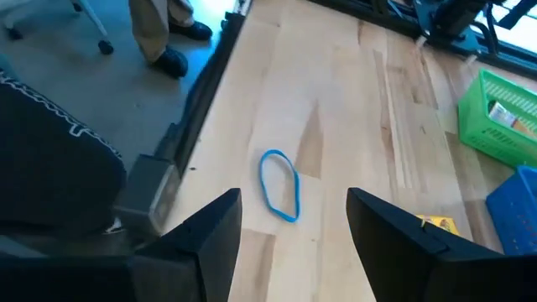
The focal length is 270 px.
How do I reposition the tool tip sideways and up or down so it's aimed at the blue basket @ (512, 205)?
A. 0.25 m to the right, 0.10 m down B. 0.25 m to the left, 0.10 m down C. 0.25 m to the left, 0.10 m up D. 0.25 m to the right, 0.10 m up
Answer: A
Would a 0.1 m advance of the TCP along its approach vector fall short of the blue basket @ (512, 205)?
A. No B. Yes
Answer: B
does the tool need to go right to center on the green basket @ (495, 138)
A. No B. Yes
Answer: B
Estimate the distance from the camera to the green basket @ (495, 138).
A. 0.19 m B. 0.36 m
Answer: B
